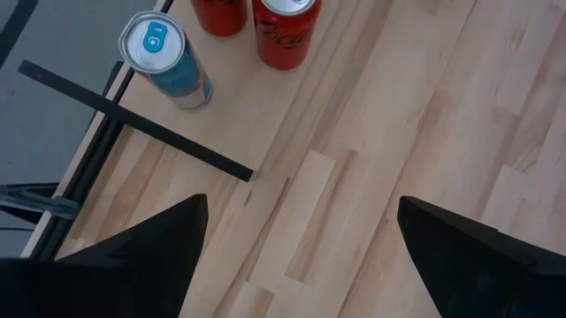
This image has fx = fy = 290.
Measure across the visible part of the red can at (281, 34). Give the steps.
Physical size ≈ 5.8 cm
Edge pixels: (256, 34), (311, 34)
Size in pixels = 311 - 256 = 55 px
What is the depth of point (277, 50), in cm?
31.1
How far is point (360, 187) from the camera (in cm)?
41.2
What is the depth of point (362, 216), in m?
0.410
